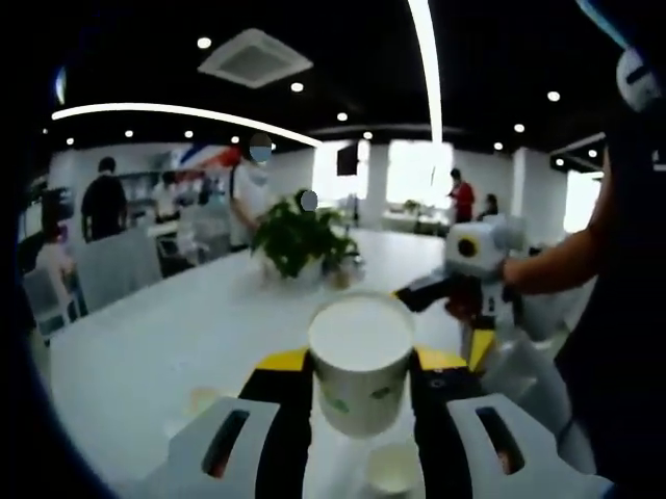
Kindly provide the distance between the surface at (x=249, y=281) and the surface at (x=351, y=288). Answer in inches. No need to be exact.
16 inches
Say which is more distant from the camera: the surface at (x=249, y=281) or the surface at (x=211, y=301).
the surface at (x=249, y=281)
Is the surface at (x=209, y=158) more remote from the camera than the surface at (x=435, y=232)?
yes
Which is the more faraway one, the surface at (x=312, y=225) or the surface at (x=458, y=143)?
the surface at (x=458, y=143)
